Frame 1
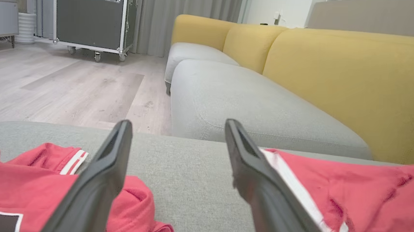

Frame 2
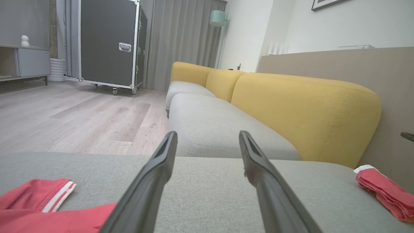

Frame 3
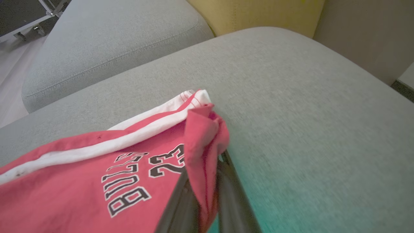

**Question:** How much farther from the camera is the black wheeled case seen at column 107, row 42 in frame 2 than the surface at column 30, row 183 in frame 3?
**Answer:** 6.4 ft

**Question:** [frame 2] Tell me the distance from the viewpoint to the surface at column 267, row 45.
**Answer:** 5.9 ft

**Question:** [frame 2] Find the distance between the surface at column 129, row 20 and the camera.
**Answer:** 6.7 ft

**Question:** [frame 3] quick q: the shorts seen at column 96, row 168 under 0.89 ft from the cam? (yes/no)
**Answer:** yes

